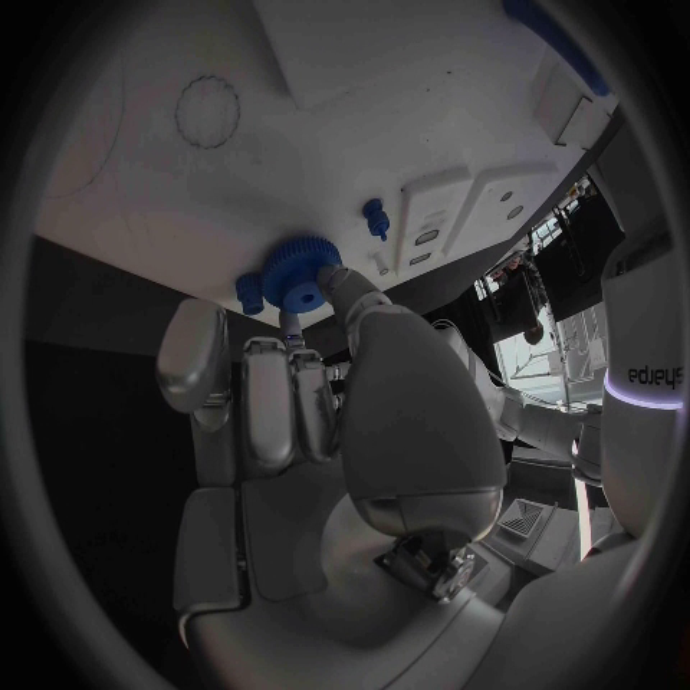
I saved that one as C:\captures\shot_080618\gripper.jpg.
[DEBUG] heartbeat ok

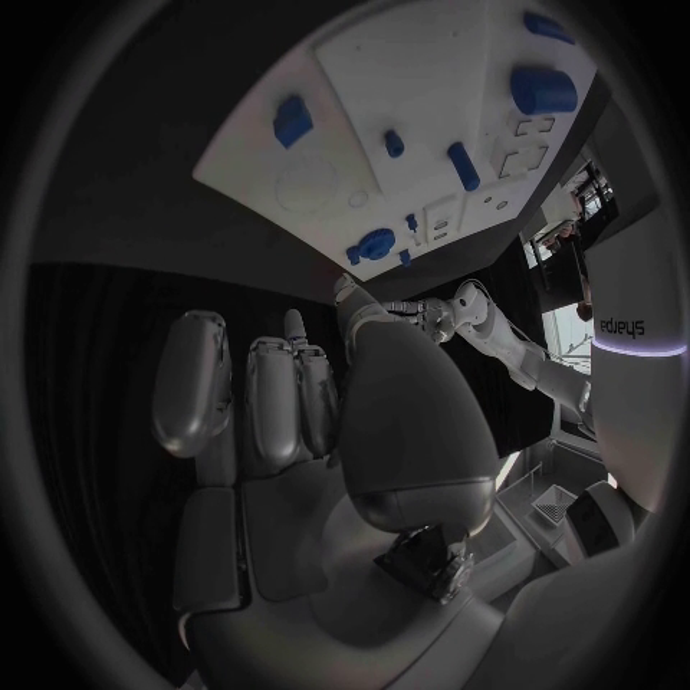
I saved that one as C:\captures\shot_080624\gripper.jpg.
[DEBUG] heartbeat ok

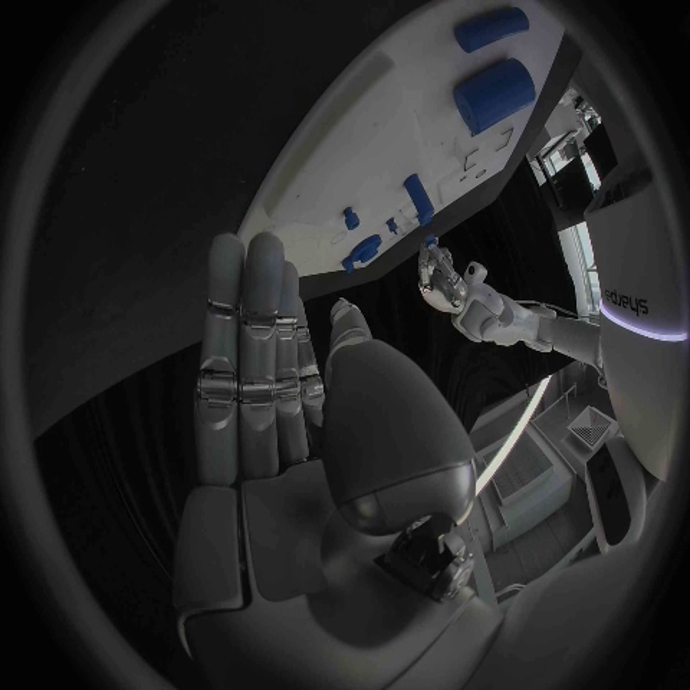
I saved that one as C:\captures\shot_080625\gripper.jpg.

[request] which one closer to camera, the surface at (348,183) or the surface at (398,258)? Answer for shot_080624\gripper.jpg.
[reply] The surface at (348,183).
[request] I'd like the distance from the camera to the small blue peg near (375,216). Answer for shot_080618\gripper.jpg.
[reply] 109 millimetres.
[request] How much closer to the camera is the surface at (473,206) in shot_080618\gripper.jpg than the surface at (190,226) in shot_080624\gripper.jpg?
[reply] 23 millimetres.
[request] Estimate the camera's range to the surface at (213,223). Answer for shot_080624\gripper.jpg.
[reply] 160 millimetres.
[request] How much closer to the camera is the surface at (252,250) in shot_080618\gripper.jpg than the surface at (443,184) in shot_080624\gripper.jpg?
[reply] 84 millimetres.
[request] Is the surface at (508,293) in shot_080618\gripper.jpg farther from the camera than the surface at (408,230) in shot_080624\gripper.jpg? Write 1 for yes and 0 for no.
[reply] 1
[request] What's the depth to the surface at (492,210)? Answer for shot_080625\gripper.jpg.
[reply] 1095 millimetres.
